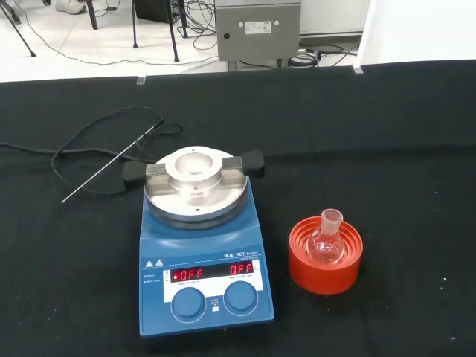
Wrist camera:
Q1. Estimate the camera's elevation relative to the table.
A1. roughly 499 mm

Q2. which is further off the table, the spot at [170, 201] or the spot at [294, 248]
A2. the spot at [170, 201]

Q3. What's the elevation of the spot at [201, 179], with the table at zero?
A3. roughly 119 mm

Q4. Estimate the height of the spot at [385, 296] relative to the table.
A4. roughly 0 mm

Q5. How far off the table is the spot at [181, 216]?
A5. roughly 87 mm

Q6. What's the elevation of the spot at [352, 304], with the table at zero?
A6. roughly 0 mm

